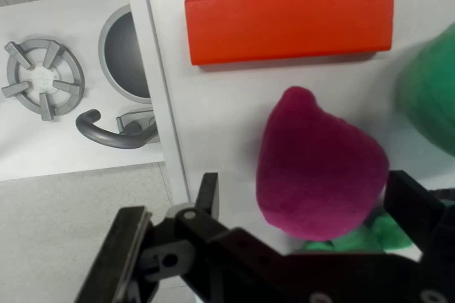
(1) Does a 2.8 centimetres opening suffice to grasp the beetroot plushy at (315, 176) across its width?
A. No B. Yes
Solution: A
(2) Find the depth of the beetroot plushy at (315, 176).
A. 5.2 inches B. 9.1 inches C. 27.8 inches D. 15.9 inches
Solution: A
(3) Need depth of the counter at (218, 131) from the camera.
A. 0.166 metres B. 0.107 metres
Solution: A
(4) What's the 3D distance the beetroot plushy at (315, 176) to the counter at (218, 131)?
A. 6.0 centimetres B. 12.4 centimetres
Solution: A
